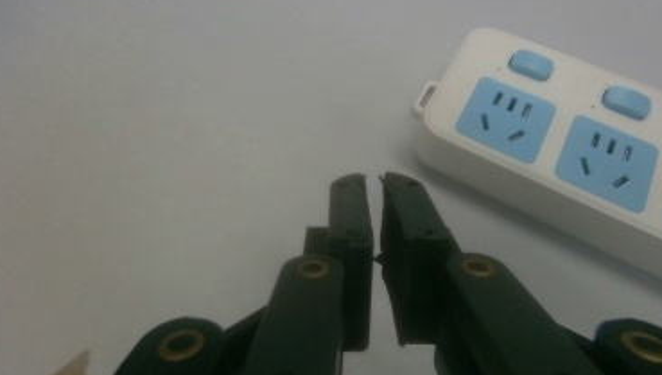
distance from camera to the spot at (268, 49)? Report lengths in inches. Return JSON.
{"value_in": 8.6}
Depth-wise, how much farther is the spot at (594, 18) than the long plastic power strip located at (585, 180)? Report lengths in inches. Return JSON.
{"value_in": 3.0}
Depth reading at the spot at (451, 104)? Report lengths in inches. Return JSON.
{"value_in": 6.5}
